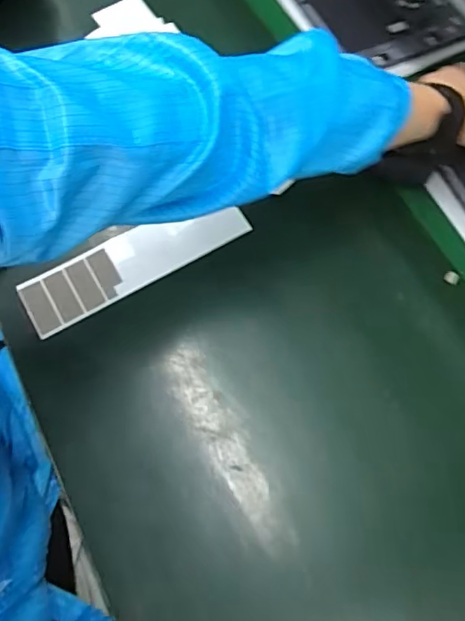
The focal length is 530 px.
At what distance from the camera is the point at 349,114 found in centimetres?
39.1

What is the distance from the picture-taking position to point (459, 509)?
0.435 metres

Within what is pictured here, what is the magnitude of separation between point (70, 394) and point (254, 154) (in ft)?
0.830

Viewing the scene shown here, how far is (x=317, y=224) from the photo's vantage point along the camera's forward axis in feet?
1.690

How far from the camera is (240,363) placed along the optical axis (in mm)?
469

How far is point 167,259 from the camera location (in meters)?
0.495

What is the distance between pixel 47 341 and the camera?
1.529 feet

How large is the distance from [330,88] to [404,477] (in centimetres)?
30.6

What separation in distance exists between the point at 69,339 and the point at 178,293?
105mm

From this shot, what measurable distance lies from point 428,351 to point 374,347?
0.046m

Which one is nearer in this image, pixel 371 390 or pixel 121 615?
pixel 121 615

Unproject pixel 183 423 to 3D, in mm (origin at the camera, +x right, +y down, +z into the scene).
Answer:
(-41, 93, 450)

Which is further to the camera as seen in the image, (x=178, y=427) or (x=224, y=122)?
(x=178, y=427)

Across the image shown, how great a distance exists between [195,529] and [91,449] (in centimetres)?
10.4

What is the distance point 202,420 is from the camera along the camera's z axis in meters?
0.452

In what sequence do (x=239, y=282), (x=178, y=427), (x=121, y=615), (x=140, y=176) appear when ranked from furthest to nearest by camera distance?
(x=239, y=282)
(x=178, y=427)
(x=121, y=615)
(x=140, y=176)

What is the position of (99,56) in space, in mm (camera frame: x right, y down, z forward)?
(-83, -159, 322)

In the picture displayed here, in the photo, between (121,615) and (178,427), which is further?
(178,427)

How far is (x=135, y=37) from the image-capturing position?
0.324 meters

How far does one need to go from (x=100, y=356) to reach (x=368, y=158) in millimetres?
281

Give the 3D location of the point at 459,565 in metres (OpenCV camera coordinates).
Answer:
(0.171, 0.191, 0.425)

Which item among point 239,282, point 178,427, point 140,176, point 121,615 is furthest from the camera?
point 239,282

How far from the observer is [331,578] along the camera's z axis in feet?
1.381
